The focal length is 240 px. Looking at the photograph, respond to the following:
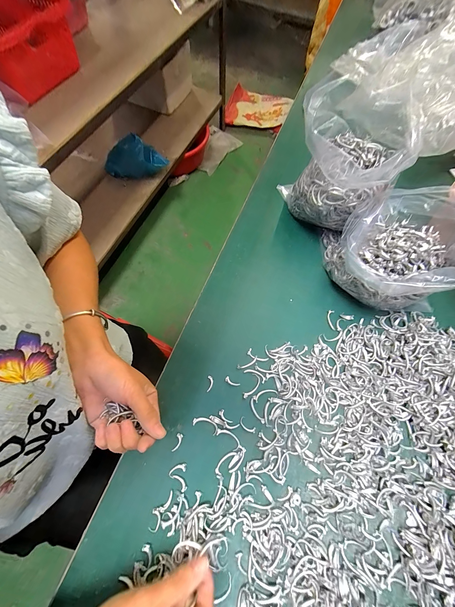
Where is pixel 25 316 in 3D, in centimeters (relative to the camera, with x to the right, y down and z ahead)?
(-14.9, 1.0, 17.4)

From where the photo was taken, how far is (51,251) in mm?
288

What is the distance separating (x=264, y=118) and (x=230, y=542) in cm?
184.7

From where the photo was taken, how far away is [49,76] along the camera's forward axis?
30.07 inches

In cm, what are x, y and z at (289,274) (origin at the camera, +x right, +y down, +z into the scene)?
(9.7, -4.6, 37.2)

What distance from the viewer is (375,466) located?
0.906 ft

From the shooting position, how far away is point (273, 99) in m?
1.489

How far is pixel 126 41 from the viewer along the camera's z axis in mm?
862

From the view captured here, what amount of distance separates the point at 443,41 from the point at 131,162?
3.283 ft

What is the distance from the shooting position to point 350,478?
27.1 centimetres

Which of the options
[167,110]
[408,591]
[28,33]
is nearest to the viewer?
[408,591]

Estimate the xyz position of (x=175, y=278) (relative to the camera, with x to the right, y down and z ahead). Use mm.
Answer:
(-244, -119, 1117)

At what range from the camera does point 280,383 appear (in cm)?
30.7

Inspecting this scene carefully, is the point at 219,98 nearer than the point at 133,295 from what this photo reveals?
No

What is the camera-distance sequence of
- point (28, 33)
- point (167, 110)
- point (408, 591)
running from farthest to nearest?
point (167, 110) → point (28, 33) → point (408, 591)

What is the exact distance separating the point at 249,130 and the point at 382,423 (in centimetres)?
166.5

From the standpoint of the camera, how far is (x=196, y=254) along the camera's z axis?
119.6cm

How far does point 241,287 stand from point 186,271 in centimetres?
81.9

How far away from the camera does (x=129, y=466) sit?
266 millimetres

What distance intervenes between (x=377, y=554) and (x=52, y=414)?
357 millimetres

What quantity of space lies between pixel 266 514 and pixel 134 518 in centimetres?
14.0

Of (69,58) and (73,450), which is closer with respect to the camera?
(73,450)

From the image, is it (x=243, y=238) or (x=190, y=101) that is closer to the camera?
(x=243, y=238)
